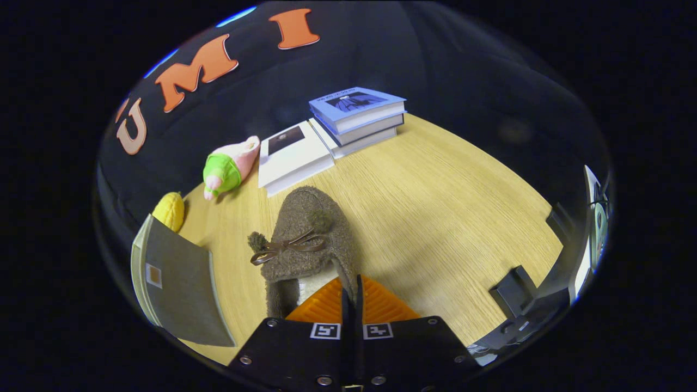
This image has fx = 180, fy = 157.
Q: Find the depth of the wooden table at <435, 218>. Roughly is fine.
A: 23cm
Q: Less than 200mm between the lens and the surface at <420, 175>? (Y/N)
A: N
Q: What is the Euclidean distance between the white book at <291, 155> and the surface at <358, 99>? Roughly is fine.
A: 21cm
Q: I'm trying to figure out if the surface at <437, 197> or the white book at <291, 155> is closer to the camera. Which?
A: The surface at <437, 197>
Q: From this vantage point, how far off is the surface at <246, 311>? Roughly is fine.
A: 19cm
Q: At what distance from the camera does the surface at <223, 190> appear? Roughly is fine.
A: 37cm
